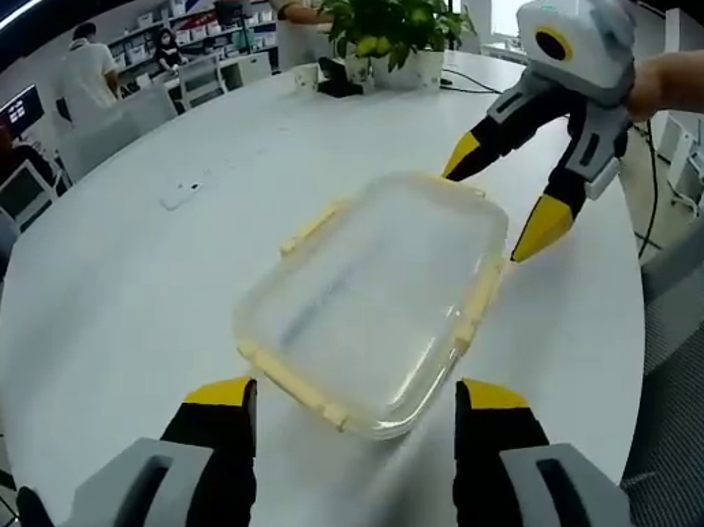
Query: Which is farther away in this picture, the spot at (591, 242) or the spot at (194, 41)?
Result: It's the spot at (194, 41).
Query: What's the depth to the spot at (157, 41)?
Result: 2.83 m or so.
Query: Estimate how far from the lens the spot at (479, 15) is.
Result: Estimated at 3.01 m.
Query: Could you figure out which of the spot at (230, 118) and the spot at (153, 51) is farther away?
Result: The spot at (153, 51), I'd say.
